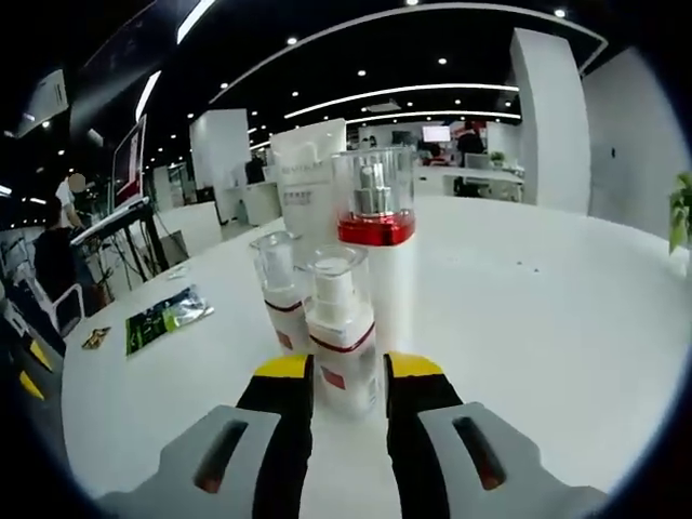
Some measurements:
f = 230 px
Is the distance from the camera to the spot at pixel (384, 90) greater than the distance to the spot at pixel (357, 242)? yes
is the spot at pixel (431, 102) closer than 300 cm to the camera no
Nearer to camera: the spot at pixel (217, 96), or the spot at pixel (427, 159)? the spot at pixel (217, 96)
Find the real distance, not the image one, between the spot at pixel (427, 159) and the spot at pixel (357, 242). 496 cm
